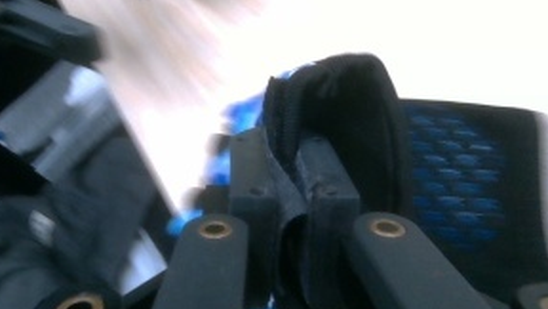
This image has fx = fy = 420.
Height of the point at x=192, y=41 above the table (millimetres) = 0
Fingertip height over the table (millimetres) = 59
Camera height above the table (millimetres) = 150
